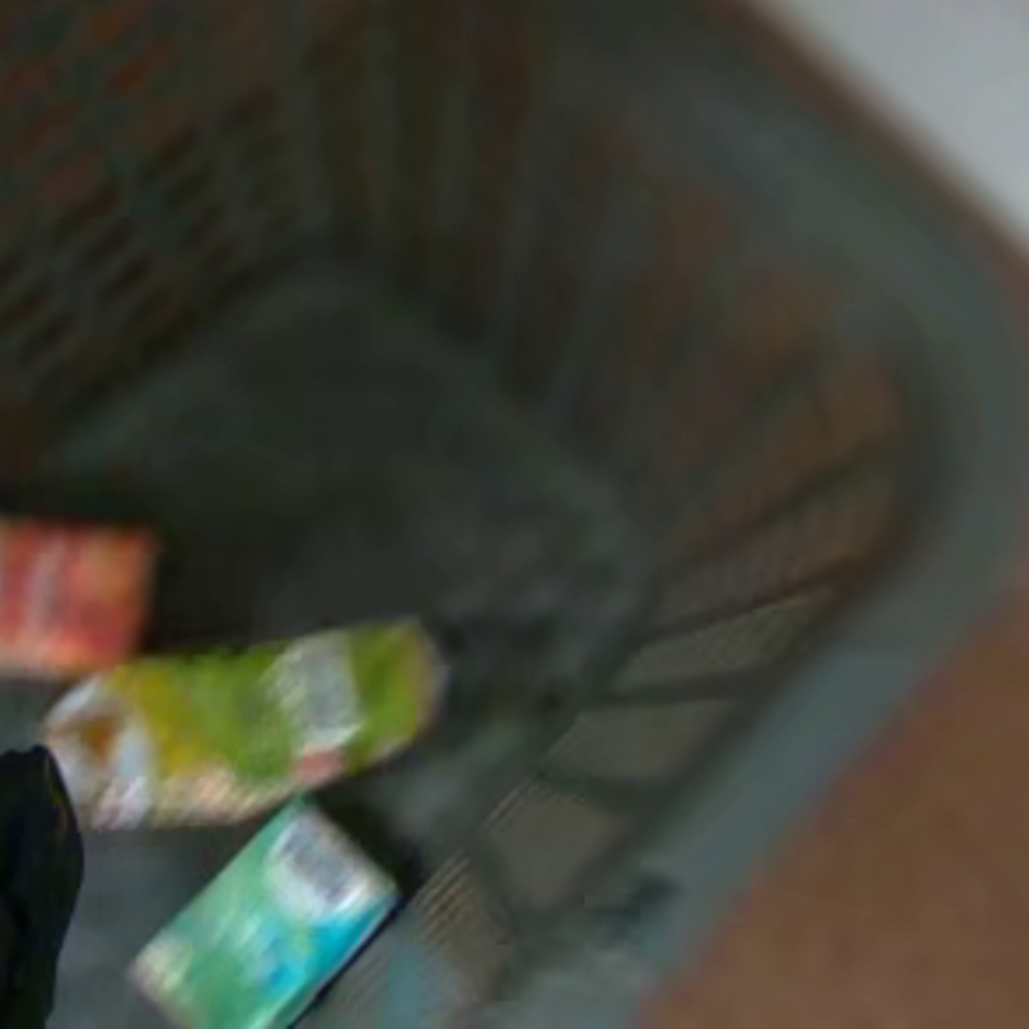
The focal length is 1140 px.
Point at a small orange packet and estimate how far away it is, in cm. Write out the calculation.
Position in the image: (36, 589)
Edges: (28, 675), (42, 522)
Span in the image = sqrt((42 - 28)**2 + (675 - 522)**2) = 154 px
Real span ~ 5.6 cm
Depth = focal length * real span / span in the image = 1140 * 5.6 / 154 = 41.5 cm
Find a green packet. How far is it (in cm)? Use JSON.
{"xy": [187, 736], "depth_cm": 40.1}
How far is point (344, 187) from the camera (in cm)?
47.5
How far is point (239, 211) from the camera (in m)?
0.455
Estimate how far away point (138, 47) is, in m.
0.347
